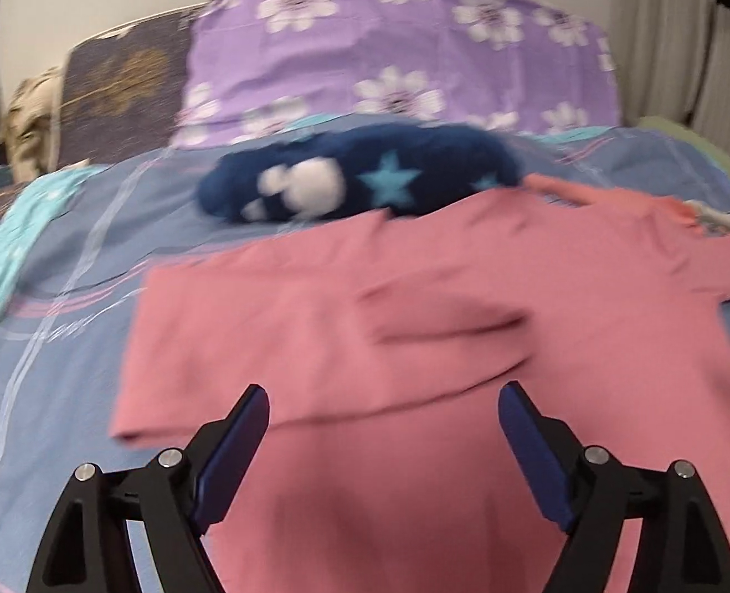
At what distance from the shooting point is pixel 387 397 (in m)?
0.166

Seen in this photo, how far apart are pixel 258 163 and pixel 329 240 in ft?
0.474

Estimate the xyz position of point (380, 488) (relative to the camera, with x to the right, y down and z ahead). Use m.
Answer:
(0.006, 0.083, 0.131)

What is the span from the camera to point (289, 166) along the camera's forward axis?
0.326 m

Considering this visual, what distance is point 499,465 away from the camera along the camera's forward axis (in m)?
0.133

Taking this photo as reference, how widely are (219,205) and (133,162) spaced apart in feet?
1.114

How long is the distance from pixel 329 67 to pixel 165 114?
0.464m

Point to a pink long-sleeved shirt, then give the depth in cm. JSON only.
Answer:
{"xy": [446, 335], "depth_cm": 19.3}

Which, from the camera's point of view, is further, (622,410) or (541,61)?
(541,61)

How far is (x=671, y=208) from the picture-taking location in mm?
315

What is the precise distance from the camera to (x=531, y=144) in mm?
646

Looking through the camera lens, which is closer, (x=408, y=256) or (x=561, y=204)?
(x=408, y=256)

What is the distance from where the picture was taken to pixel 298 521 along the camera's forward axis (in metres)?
0.119

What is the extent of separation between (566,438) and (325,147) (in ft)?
1.093

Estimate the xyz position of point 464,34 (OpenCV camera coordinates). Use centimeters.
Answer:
(28.1, -78.4, 76.4)

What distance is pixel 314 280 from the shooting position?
238 mm

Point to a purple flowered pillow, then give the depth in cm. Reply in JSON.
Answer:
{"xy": [391, 58], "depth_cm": 77.0}

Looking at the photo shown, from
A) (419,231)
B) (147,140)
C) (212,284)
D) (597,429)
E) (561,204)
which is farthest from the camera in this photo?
(147,140)

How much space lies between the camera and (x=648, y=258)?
0.802 feet
